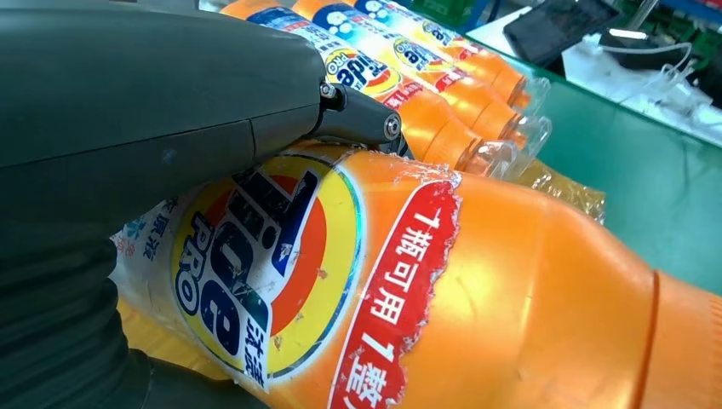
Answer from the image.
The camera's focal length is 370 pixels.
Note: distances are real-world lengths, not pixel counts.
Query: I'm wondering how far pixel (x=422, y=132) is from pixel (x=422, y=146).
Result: 0.010 m
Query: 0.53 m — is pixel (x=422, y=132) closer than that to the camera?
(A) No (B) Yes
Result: B
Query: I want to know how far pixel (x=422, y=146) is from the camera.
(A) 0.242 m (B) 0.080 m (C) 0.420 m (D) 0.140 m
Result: A
